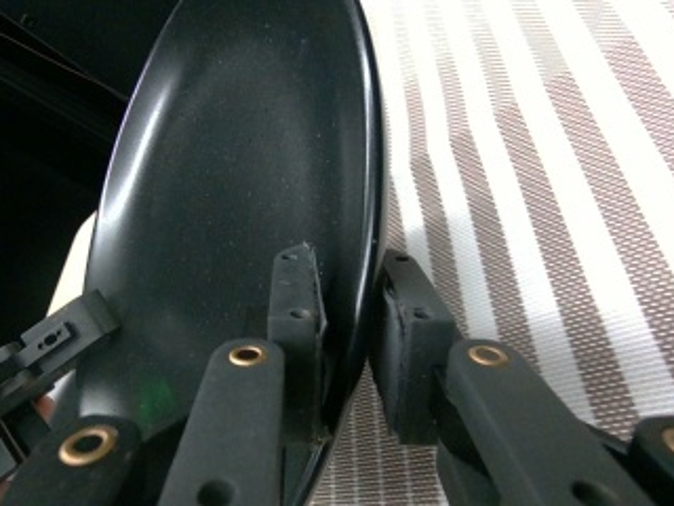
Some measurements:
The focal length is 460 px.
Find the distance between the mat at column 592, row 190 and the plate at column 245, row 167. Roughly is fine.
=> About 13 centimeters.
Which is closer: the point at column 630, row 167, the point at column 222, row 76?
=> The point at column 630, row 167 is nearer.
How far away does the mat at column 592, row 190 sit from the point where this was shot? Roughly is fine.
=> 18 centimeters.
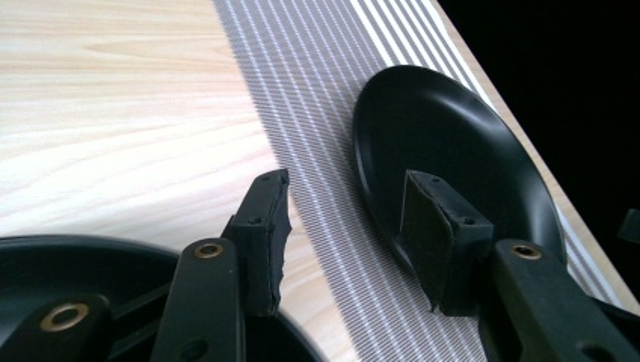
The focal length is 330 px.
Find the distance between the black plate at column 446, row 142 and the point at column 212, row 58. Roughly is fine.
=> About 20 centimeters.
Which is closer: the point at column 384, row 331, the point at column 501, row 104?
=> The point at column 384, row 331 is nearer.
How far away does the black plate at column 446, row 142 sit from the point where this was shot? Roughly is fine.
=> 28 centimeters.
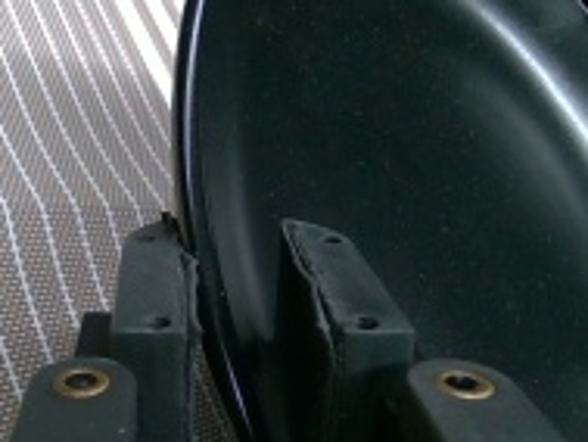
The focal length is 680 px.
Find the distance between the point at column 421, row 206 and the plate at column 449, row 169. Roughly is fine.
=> About 2 centimeters.
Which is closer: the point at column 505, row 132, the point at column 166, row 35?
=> The point at column 505, row 132 is nearer.
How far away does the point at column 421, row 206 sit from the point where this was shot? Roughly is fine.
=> 20 centimeters.
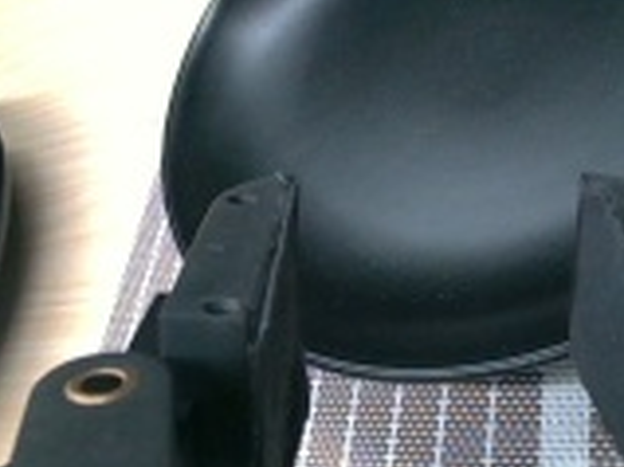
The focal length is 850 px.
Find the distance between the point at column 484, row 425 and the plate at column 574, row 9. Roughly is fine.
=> About 12 centimeters.
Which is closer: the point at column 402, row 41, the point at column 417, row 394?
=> The point at column 417, row 394 is nearer.
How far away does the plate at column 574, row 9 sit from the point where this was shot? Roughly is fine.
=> 24 centimeters.
